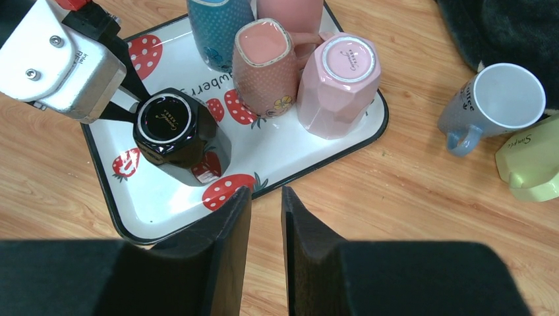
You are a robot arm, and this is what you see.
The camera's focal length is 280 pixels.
**Question:** A bar sliding in from the right side of the image would reach which one last, the white mug or the blue dotted cup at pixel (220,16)? Answer in JSON.
**Answer:** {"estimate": "the blue dotted cup"}

**Question:** Someone sees this photo directly on a screen. Which half, right or left, should they look at to find the white mug? Answer in JSON.
**Answer:** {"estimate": "right"}

**Question:** Scanning upward from the bottom edge of the image, which of the white mug or the blue dotted cup do you hit last? Answer in JSON.
**Answer:** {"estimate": "the blue dotted cup"}

**Question:** After giving the photo a quarter turn to the right, is the gripper below or above the blue dotted cup? Answer in JSON.
**Answer:** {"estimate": "below"}

